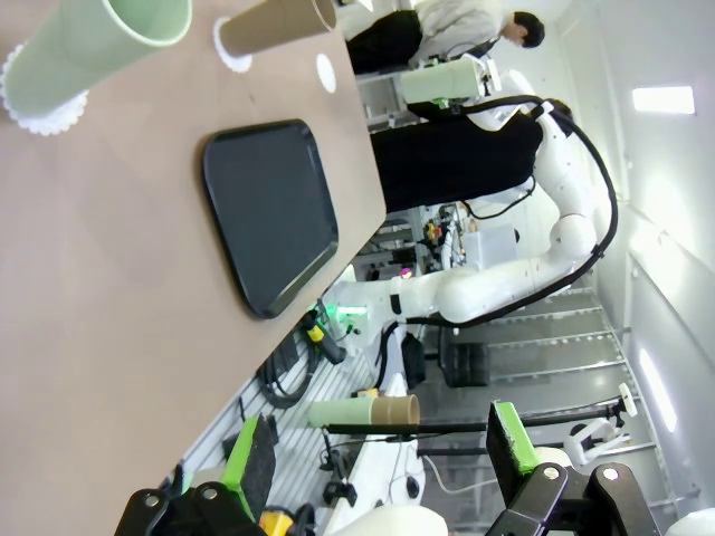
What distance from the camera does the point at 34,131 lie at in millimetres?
250

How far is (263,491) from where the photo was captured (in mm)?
114

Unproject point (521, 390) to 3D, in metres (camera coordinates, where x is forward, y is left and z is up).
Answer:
(3.646, -1.603, -1.130)

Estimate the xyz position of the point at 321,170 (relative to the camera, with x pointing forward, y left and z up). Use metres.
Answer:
(0.766, 0.069, 0.201)

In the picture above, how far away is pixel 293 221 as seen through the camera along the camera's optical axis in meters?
0.663

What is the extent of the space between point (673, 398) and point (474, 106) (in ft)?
10.668

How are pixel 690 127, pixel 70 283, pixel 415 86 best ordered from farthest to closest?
pixel 690 127
pixel 415 86
pixel 70 283

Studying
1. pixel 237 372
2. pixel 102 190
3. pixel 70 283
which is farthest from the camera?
pixel 237 372

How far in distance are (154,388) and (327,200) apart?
0.515 metres

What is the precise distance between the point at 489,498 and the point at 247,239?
3.012m

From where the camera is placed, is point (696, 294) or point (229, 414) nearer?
point (229, 414)

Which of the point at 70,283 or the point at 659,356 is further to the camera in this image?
the point at 659,356

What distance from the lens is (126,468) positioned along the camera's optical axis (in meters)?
0.306

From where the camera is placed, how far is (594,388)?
333.9 centimetres

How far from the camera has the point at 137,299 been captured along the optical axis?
0.358 m

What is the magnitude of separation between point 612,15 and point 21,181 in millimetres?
4467

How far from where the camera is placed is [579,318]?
4240 millimetres

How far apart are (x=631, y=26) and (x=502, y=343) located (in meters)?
3.577

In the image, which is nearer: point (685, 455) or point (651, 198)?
point (685, 455)

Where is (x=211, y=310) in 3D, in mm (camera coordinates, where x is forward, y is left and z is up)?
(460, 171, -43)

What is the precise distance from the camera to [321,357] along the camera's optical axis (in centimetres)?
100.9

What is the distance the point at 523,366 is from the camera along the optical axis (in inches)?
153.71

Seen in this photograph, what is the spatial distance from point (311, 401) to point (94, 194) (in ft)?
2.403
